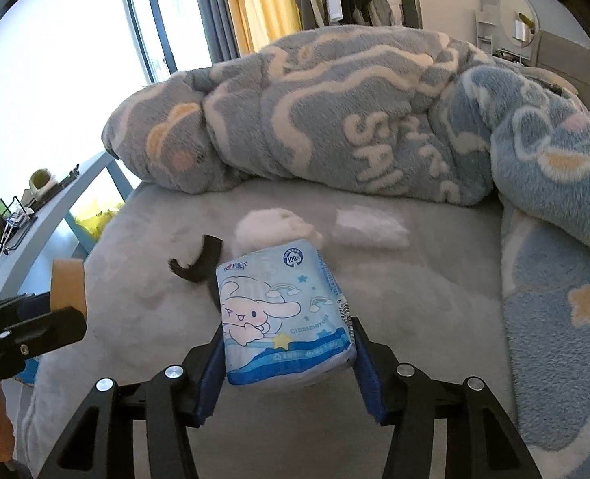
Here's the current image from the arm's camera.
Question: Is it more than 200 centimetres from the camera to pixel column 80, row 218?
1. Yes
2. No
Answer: 2.

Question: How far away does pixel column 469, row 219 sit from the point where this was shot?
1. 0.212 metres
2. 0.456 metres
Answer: 1.

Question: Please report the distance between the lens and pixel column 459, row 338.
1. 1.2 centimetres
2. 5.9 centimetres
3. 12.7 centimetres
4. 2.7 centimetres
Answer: 3.

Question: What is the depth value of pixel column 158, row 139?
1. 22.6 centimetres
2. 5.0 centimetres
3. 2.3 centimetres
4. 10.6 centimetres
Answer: 1.

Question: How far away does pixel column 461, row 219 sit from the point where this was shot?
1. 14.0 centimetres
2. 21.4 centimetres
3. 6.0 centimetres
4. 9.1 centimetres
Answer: 2.

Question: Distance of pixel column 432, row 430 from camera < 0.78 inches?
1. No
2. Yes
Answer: 1.

